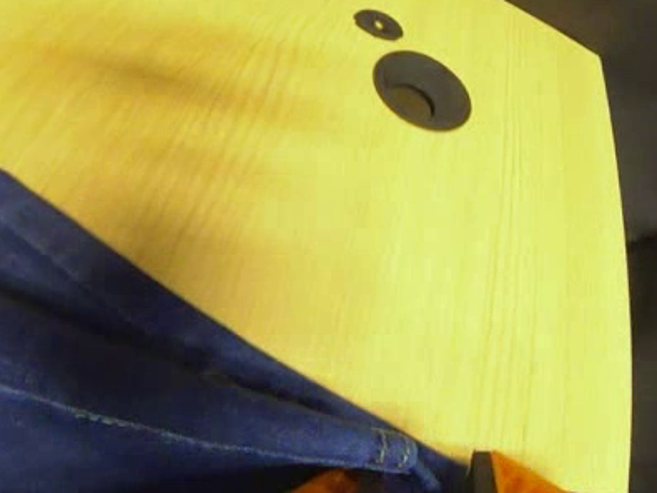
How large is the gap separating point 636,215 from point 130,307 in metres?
0.468

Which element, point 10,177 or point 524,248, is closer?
point 10,177

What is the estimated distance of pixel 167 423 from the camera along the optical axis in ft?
0.414

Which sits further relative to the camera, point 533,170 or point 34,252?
point 533,170

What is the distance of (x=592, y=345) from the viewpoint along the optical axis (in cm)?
20.4

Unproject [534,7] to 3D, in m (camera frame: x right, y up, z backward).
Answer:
(0.128, 0.177, -0.293)

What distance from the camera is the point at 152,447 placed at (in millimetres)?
123

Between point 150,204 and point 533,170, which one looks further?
point 533,170

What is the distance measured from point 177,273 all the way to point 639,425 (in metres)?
0.545

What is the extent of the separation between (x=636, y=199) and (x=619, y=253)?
23.7cm

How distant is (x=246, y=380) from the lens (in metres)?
0.151

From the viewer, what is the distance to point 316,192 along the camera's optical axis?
0.191 m

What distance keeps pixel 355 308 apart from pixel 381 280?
16 millimetres

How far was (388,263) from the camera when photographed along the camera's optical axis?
18.8 cm

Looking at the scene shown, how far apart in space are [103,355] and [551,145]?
9.10 inches

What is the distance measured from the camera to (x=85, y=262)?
5.78 inches

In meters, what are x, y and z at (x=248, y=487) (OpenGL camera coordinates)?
(-0.024, -0.074, -0.131)

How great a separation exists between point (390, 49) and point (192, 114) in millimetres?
110

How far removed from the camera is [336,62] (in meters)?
0.222

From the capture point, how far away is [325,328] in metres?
0.169

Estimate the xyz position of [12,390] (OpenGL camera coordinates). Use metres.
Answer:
(-0.082, -0.041, -0.114)
